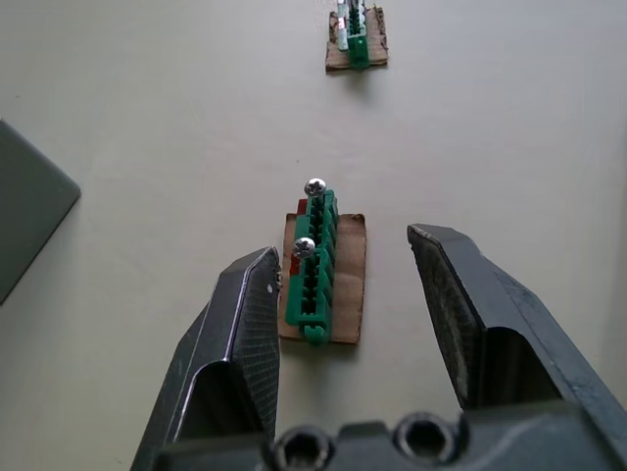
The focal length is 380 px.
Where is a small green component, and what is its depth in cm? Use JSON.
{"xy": [310, 294], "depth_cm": 11.7}
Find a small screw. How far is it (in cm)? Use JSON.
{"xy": [316, 186], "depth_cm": 13.1}
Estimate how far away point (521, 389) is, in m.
0.060
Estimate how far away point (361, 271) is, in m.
0.132
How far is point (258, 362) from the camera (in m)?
0.073
